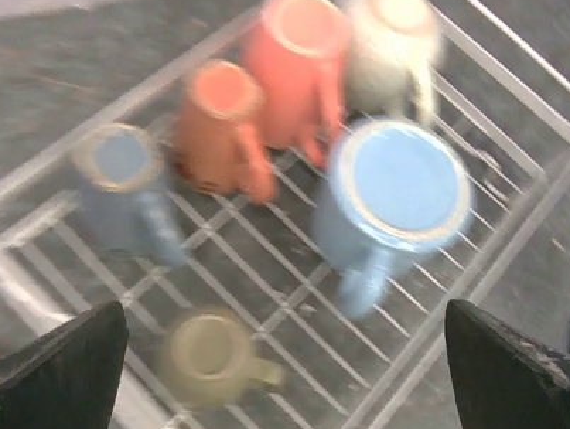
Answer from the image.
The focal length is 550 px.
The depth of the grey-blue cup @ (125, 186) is 32.5 centimeters.
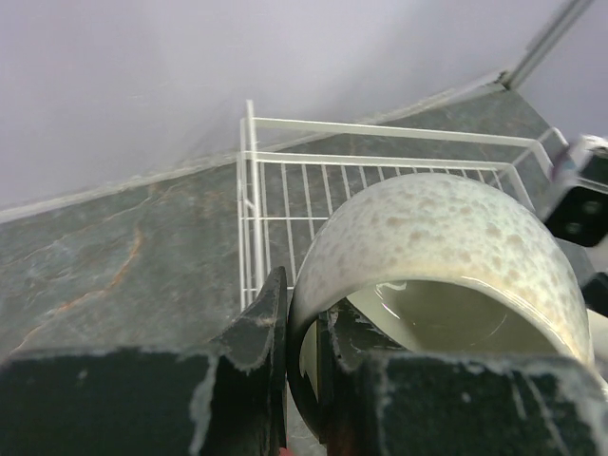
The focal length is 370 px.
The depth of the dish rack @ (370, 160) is 53.9 centimeters.
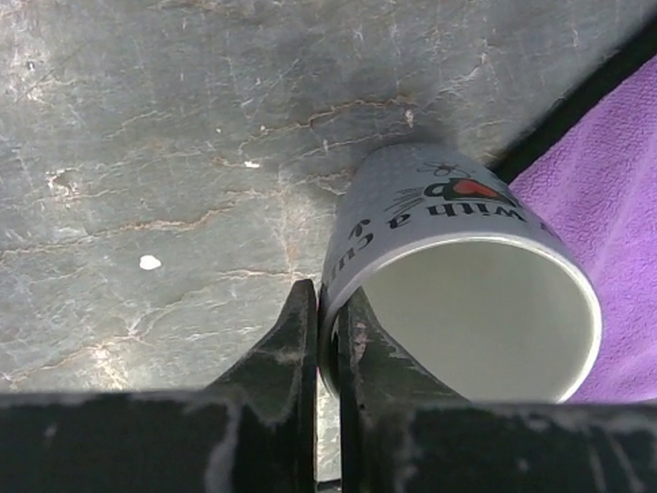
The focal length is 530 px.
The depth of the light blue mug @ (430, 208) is 13.2 centimeters.
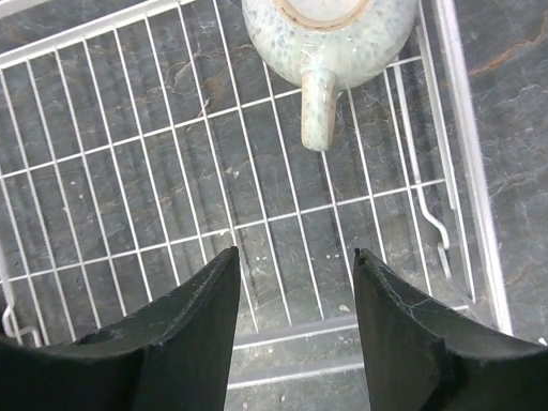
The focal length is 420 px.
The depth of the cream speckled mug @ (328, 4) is 20.0 centimeters.
